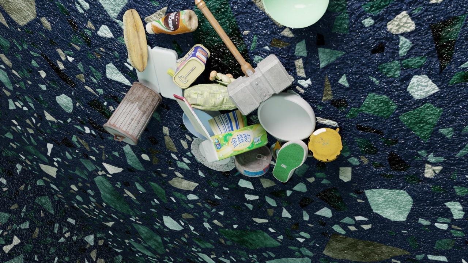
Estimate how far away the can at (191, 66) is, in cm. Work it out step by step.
Opposite edges: (206, 48), (174, 83)
Real span ≈ 14.1 cm
Span in the image = √((206 - 174)² + (83 - 48)²) = 47 px
Focal length ≈ 340 px
Distance from the camera = focal length · real span / span in the image = 340 · 14.1 / 47 = 102.0 cm
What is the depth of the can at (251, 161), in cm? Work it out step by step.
Opposite edges: (236, 168), (272, 155)
Real span ≈ 13.4 cm
Span in the image = √((272 - 236)² + (168 - 155)²) = 38 px
Distance from the camera = focal length · real span / span in the image = 340 · 13.4 / 38 = 119.9 cm
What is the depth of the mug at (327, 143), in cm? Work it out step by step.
Opposite edges: (307, 145), (342, 145)
Real span ≈ 10.3 cm
Span in the image = 342 - 307 = 35 px
Distance from the camera = focal length · real span / span in the image = 340 · 10.3 / 35 = 100.1 cm
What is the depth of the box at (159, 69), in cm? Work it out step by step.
Opposite edges: (162, 47), (162, 96)
Real span ≈ 16.9 cm
Span in the image = 96 - 47 = 49 px
Distance from the camera = focal length · real span / span in the image = 340 · 16.9 / 49 = 117.3 cm
